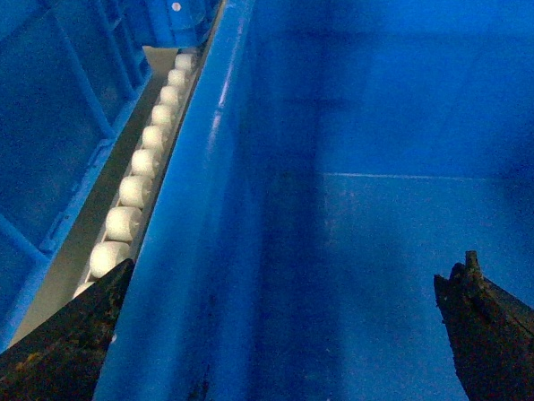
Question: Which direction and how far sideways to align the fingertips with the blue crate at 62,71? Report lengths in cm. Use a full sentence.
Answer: To line the gripper up with the blue crate at 62,71, it needs to move 17.7 cm to the left.

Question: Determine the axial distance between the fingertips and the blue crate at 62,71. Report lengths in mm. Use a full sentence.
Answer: Moving straight along its axis, the tool tip reaches the level of the blue crate at 62,71 after 234 mm.

